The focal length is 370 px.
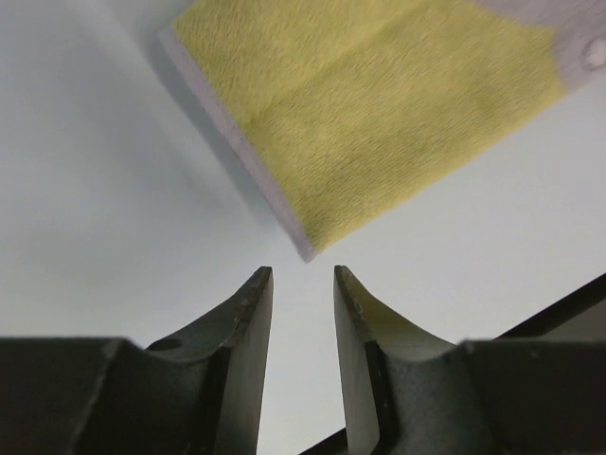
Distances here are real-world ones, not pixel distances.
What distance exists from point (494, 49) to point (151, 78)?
163 millimetres

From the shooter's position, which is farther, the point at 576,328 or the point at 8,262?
the point at 576,328

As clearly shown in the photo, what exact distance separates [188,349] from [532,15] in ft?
0.694

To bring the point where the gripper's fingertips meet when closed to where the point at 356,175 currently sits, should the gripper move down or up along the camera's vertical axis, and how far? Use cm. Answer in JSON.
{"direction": "up", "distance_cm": 4.4}

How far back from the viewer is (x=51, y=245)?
18.6 centimetres

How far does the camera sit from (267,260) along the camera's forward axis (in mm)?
215

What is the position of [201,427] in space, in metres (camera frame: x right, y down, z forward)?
(-0.016, 0.031, 0.057)

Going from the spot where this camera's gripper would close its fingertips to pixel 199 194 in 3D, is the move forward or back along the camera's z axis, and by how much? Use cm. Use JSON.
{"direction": "forward", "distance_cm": 4.3}

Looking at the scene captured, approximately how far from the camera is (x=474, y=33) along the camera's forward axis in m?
0.173

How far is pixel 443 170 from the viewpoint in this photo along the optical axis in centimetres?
19.7

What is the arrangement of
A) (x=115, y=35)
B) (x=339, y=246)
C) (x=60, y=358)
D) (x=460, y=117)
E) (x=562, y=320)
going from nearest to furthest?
(x=60, y=358) < (x=115, y=35) < (x=460, y=117) < (x=339, y=246) < (x=562, y=320)

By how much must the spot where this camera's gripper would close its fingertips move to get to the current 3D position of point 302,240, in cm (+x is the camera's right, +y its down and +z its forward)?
(0.0, -1.1, 4.5)

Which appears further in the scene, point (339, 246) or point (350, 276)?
point (339, 246)

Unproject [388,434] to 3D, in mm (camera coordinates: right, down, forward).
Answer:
(14, 35, 61)

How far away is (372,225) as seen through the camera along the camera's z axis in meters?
0.218

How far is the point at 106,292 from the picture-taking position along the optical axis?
0.661 ft

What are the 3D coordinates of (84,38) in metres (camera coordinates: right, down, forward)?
(-0.095, -0.081, 0.158)

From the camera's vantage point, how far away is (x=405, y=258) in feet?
0.761

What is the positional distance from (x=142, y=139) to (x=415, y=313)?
19.8cm

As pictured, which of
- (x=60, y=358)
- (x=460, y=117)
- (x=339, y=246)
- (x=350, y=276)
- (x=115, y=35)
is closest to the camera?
(x=60, y=358)

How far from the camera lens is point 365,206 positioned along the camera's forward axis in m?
0.193

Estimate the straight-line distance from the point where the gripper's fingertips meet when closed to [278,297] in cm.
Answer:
8.1

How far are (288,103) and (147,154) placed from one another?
7.3 cm

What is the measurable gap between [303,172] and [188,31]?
0.253 ft

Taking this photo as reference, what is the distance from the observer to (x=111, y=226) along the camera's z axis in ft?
0.620

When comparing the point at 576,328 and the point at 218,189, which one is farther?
the point at 576,328

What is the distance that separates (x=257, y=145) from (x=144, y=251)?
8.5 centimetres
